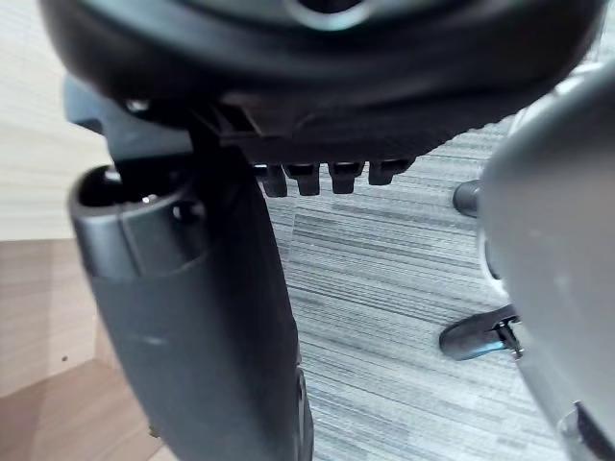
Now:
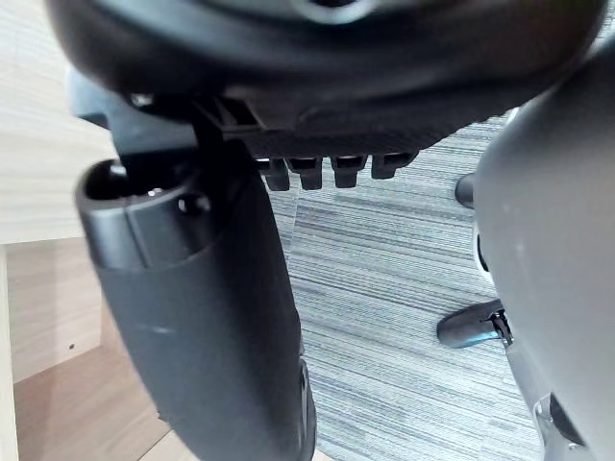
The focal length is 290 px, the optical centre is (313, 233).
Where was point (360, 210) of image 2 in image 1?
[359, 219]
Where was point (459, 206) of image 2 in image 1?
[458, 214]
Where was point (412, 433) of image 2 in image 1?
[417, 453]
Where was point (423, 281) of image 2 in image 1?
[423, 291]
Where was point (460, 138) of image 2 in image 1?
[456, 147]
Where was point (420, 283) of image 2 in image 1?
[420, 293]
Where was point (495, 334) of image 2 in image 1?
[500, 345]
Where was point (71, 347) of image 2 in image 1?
[64, 359]
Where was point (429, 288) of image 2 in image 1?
[429, 298]
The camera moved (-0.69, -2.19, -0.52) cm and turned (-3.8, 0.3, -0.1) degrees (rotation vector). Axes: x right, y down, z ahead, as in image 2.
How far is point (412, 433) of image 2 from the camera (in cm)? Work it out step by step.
Same point in image 1: (417, 453)
Lens distortion: small
Corrected for the turn = (417, 453) rotated by (3.8, -0.3, 0.1) degrees = (410, 424)
Disparity in y = 424 - 433 = -9 px, too small to triangulate
Estimated depth ≈ 62.7 cm
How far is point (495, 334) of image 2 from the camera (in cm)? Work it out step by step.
Same point in image 1: (500, 345)
Lens distortion: small
Corrected for the turn = (500, 345) rotated by (3.8, -0.3, 0.1) degrees = (493, 323)
Disparity in y = 323 - 334 = -11 px
Pixels from centre = 323 - 233 = 90 px
Depth = (focal length × move down - pixels from centre × move ahead) / disparity = (290 × (-2.19) - 90 × (-0.52)) / (-11) = (-635.1 - (-46.8)) / (-11) = -588.3 / (-11) = 53.5 cm
